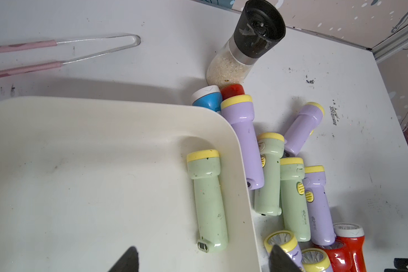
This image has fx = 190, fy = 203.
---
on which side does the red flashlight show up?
right
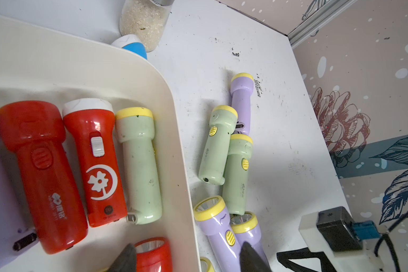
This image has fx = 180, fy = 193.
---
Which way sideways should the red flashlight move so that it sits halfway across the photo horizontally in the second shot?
right
